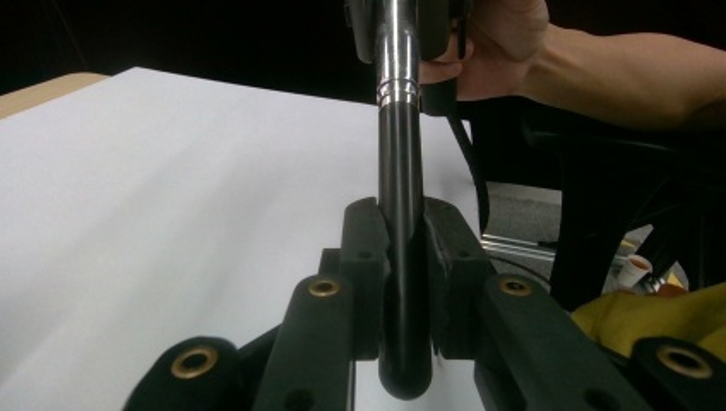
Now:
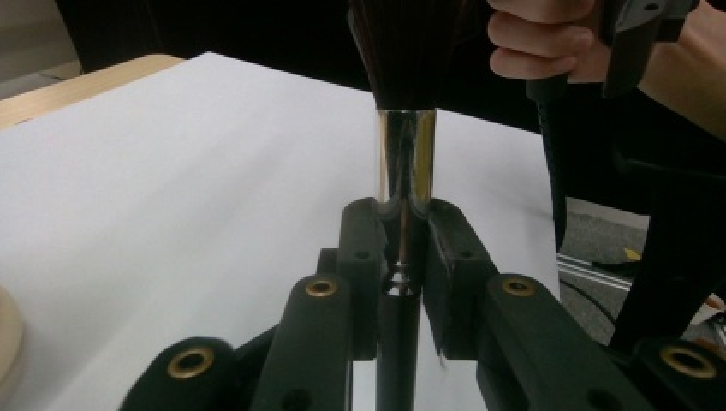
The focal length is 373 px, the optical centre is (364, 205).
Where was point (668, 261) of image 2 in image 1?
[582, 223]
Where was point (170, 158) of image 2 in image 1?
[99, 171]
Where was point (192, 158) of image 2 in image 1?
[123, 170]
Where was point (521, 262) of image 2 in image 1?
hidden
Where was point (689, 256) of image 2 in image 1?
[597, 216]
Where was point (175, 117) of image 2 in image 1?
[102, 132]
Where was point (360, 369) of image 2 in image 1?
hidden
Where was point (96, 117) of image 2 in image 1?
[12, 137]
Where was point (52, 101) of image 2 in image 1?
out of view
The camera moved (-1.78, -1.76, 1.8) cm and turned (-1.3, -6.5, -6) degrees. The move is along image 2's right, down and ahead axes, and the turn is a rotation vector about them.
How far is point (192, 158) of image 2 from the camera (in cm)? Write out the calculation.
Match in image 1: (123, 170)
Lens distortion: small
Without the rotation = (123, 170) rotated by (1.3, 6.5, 6) degrees = (183, 142)
Shift in y = 142 - 158 = -16 px
Pixels from centre = 142 - 205 = -63 px
Depth = (focal length * move down - pixels from centre * move ahead) / shift = (373 * (-1.76) - (-63) * 1.8) / (-16) = (-656.48 - (-113.4)) / (-16) = -543.08 / (-16) = 33.9 cm
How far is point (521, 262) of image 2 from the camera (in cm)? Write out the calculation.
Match in image 1: hidden, so can't triangulate
Depth by eye: about 28.6 cm
